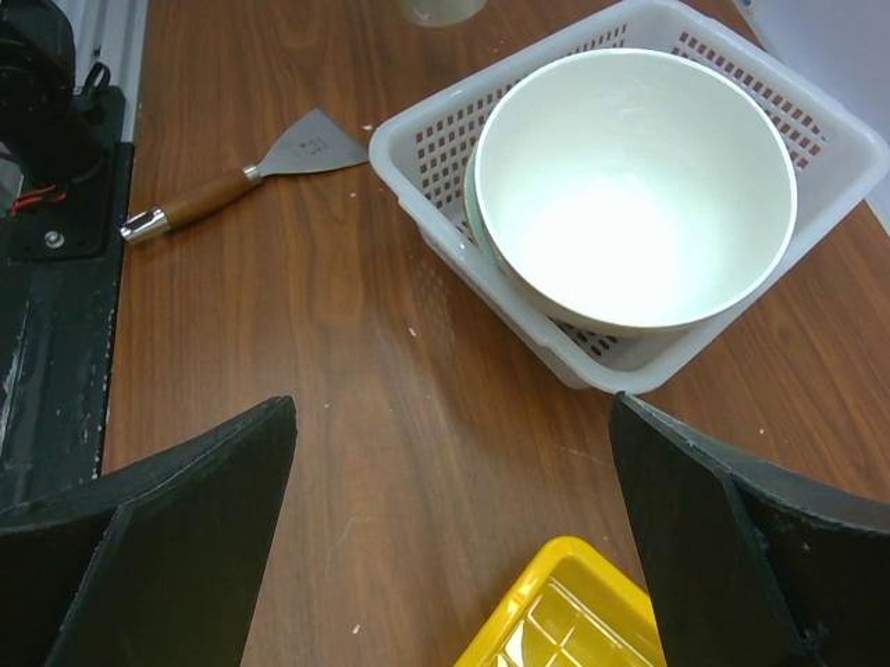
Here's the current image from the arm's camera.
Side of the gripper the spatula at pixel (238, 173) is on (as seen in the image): left
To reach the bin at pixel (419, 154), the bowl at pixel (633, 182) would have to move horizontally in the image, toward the left.
